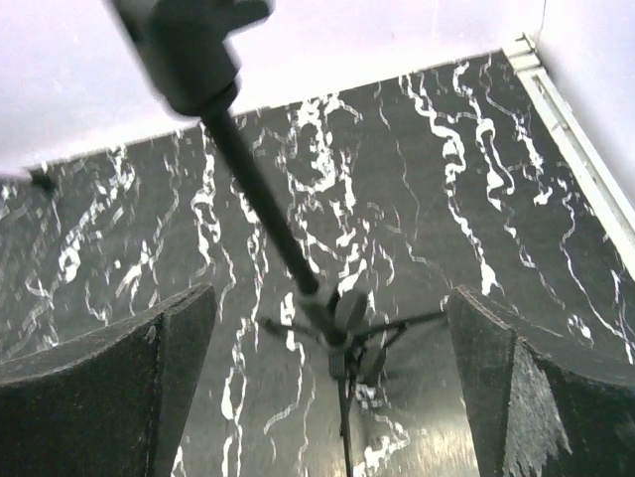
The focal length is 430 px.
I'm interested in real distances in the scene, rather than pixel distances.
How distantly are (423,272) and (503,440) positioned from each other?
0.952 feet

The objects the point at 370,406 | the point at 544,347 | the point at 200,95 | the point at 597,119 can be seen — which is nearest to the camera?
the point at 544,347

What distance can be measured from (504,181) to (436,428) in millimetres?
241

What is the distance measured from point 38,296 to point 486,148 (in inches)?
19.69

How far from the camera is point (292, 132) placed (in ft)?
1.720

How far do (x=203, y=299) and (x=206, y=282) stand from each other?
30.0 centimetres

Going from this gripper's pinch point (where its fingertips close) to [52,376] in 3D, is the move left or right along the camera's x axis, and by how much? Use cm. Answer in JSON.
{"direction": "left", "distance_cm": 4.8}

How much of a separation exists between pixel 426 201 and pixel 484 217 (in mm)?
59

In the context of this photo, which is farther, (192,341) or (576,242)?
(576,242)

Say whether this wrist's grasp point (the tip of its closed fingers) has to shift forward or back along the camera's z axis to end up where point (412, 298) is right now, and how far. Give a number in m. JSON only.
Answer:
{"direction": "forward", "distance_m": 0.219}

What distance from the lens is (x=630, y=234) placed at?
0.348 meters

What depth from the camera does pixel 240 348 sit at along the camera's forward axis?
384 millimetres

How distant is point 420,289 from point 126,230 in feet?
1.101

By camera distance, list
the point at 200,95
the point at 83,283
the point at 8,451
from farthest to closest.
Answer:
the point at 83,283 → the point at 200,95 → the point at 8,451

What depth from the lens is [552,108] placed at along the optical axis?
0.456 meters

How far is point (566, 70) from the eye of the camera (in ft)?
1.527

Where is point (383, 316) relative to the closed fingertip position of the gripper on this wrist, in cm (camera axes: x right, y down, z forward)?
(5.3, 4.8, 21.6)

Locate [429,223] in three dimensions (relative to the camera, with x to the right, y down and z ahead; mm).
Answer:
(107, -15, 406)

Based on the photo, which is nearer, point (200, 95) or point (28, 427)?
point (28, 427)

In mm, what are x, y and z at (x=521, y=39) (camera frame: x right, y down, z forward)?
(257, -251, 521)

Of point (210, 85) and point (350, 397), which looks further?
point (350, 397)

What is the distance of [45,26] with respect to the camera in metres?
0.494

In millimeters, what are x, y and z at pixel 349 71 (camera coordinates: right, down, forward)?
(42, -212, 546)

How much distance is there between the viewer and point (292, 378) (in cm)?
35.7

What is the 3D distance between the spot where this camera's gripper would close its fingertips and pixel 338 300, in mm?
78

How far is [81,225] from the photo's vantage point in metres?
0.524

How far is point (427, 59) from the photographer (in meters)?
0.533
